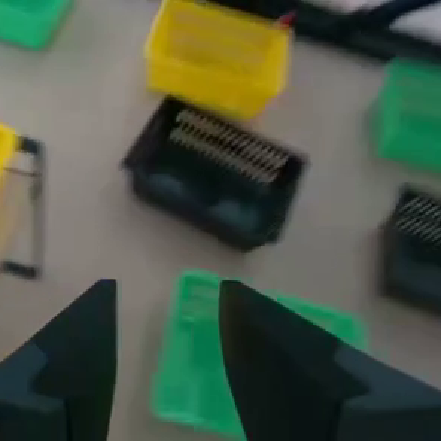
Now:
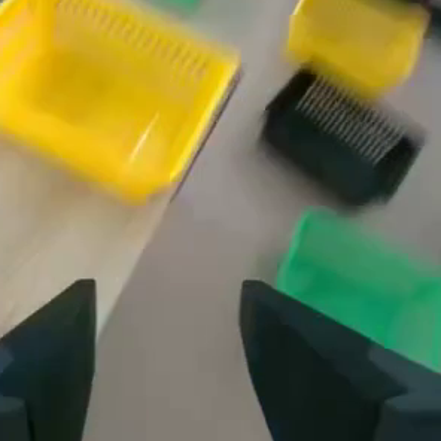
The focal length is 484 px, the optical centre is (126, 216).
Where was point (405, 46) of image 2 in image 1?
[274, 58]
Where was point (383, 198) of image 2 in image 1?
[275, 235]
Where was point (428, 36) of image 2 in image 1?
[300, 41]
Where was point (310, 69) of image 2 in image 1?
[173, 99]
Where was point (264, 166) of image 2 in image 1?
[140, 216]
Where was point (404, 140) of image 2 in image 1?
[286, 161]
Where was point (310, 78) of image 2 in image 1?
[175, 109]
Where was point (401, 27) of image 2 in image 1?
[266, 38]
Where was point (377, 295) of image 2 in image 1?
hidden
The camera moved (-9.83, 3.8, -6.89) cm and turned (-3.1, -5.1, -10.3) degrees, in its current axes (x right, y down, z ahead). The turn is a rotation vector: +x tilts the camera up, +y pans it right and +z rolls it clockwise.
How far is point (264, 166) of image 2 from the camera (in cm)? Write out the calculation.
Match in image 1: (140, 216)
Lens distortion: small
With the camera's turn undone = (140, 216) rotated by (3.1, 5.1, 10.3) degrees = (185, 196)
Parallax in x = 185 - 264 = -79 px
Pixels from centre = 185 - 126 = 59 px
Depth = (focal length * move right - pixels from centre * move ahead) / parallax = (484 * (-9.83) - 59 * (-6.89)) / (-79) = (-4757.72 - (-406.51)) / (-79) = -4351.21 / (-79) = 55.1 cm
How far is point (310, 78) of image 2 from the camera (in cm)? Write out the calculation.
Match in image 1: (175, 109)
Lens distortion: small
With the camera's turn undone = (175, 109) rotated by (3.1, 5.1, 10.3) degrees = (241, 94)
Parallax in x = 241 - 310 = -69 px
Pixels from centre = 241 - 126 = 115 px
Depth = (focal length * move right - pixels from centre * move ahead) / parallax = (484 * (-9.83) - 115 * (-6.89)) / (-69) = (-4757.72 - (-792.35)) / (-69) = -3965.37 / (-69) = 57.5 cm
